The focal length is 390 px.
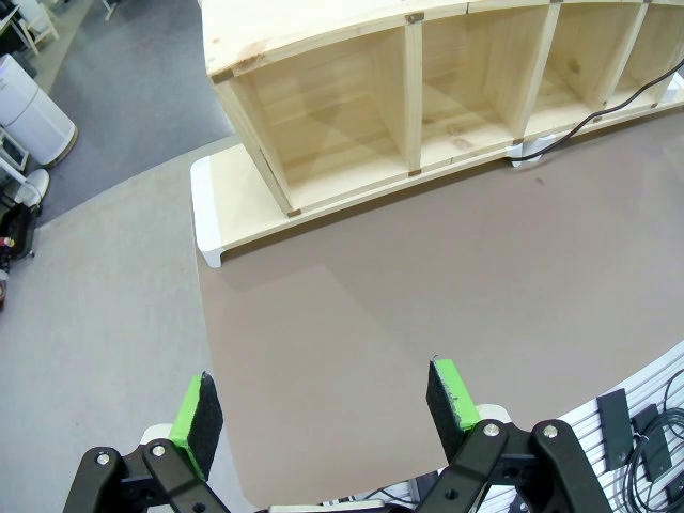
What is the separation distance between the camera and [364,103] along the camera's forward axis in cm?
61.9

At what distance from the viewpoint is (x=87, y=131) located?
2128 mm

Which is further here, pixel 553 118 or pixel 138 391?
pixel 138 391

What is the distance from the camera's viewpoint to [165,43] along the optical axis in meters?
2.372

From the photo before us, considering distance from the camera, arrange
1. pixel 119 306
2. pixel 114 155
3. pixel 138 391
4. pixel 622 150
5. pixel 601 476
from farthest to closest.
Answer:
1. pixel 114 155
2. pixel 119 306
3. pixel 138 391
4. pixel 622 150
5. pixel 601 476

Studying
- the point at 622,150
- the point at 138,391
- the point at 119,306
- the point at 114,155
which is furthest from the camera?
the point at 114,155

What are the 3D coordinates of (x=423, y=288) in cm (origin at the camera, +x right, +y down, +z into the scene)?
(12.1, 3.8, 56.2)

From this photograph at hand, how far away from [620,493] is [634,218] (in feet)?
1.673

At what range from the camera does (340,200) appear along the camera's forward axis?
1.873 feet

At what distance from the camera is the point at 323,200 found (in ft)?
1.853

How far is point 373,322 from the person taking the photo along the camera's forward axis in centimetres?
55.4

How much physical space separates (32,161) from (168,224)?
5.142ft

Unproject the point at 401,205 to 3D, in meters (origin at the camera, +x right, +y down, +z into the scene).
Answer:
(0.096, -0.091, 0.616)

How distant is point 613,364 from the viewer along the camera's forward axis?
46.7cm

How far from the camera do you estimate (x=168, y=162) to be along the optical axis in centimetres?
184.7

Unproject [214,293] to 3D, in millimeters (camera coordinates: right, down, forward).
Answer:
(-209, 51, 610)

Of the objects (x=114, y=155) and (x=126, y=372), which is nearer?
(x=126, y=372)

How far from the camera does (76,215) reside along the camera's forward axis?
71.99 inches

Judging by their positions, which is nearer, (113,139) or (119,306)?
(119,306)

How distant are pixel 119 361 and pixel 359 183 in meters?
1.449

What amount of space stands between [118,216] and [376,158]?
66.84 inches

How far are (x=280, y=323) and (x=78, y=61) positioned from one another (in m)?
3.672

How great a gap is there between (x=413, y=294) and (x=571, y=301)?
24.8 centimetres
